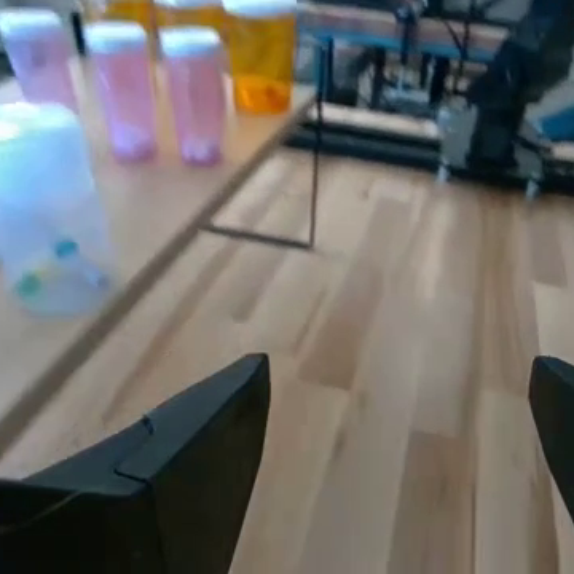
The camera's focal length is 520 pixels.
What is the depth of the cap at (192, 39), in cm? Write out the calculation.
Physical span ≈ 2.6 cm
Opposite edges: (160, 42), (219, 38)
Span in pixels = √((219 - 160)² + (42 - 38)²) = 59 px
Distance from the camera = focal length · physical span / span in pixels = 520 · 2.6 / 59 = 22.9 cm
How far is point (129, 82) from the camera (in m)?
0.250
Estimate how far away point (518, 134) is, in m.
0.617
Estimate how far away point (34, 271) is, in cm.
16.8
